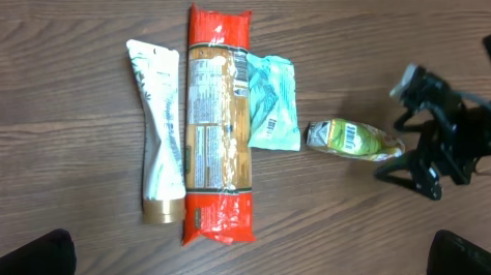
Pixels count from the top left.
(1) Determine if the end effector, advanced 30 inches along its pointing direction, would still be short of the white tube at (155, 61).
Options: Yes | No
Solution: No
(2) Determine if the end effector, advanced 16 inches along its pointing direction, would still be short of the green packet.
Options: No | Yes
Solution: No
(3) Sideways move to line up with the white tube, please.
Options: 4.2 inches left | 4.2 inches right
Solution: 4.2 inches left
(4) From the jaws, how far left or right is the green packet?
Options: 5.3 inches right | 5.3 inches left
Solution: 5.3 inches right
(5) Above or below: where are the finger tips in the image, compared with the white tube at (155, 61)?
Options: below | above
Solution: below
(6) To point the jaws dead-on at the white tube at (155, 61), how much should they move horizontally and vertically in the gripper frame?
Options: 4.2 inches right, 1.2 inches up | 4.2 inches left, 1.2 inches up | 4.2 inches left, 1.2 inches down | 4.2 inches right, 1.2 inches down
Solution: 4.2 inches left, 1.2 inches down
